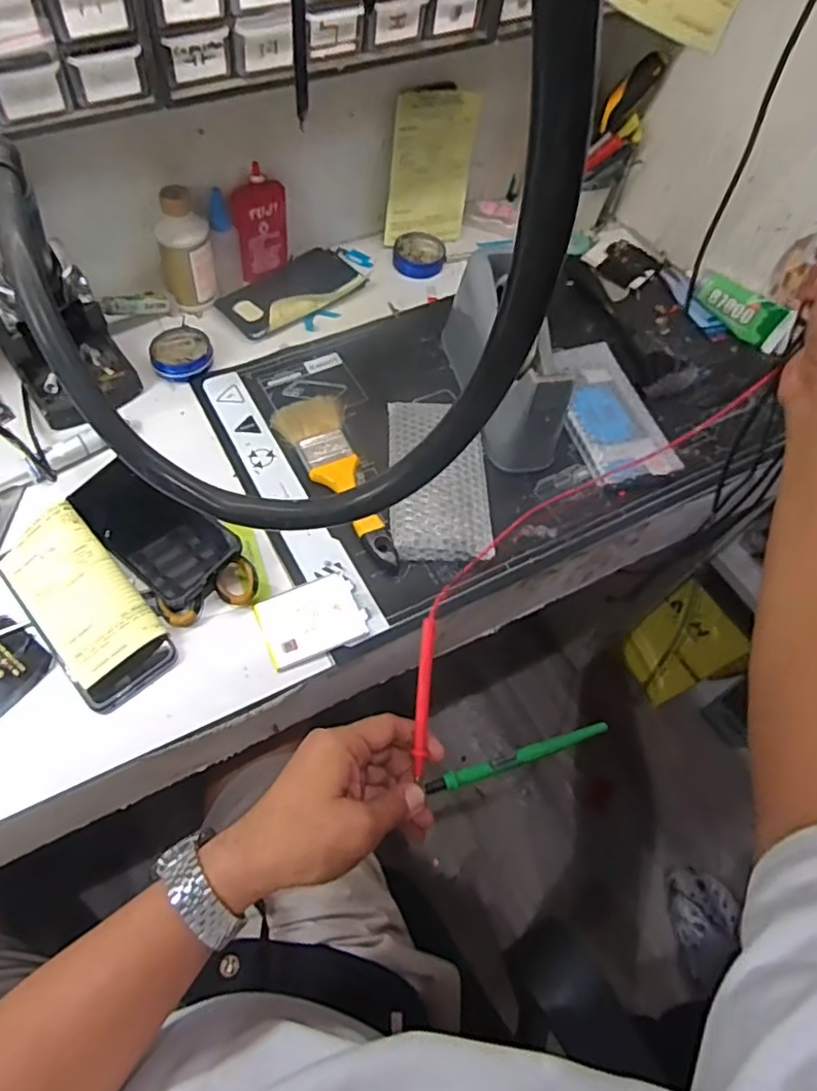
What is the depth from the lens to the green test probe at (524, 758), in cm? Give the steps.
Opposite edges: (424, 790), (607, 729)
Physical size across the view ≈ 13.2 cm
Size in the image = √((607 - 424)² + (790 - 729)²) = 193 px
Focal length ≈ 610 px
Distance = focal length × physical size / size in the image = 610 × 13.2 / 193 = 41.7 cm
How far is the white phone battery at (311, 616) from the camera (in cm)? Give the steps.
Opposite edges: (267, 650), (365, 610)
Physical size across the view ≈ 8.6 cm
Size in the image = √((365 - 267)² + (650 - 610)²) = 106 px
Distance = focal length × physical size / size in the image = 610 × 8.6 / 106 = 49.5 cm
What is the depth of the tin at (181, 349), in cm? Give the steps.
Opposite edges: (148, 352), (213, 352)
Physical size across the view ≈ 6.7 cm
Size in the image = 213 - 148 = 65 px
Distance = focal length × physical size / size in the image = 610 × 6.7 / 65 = 62.9 cm
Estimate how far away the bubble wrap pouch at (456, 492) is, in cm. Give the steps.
Opposite edges: (439, 403), (441, 562)
Physical size across the view ≈ 14.5 cm
Size in the image = √((441 - 439)² + (562 - 403)²) = 159 px
Distance = focal length × physical size / size in the image = 610 × 14.5 / 159 = 55.6 cm
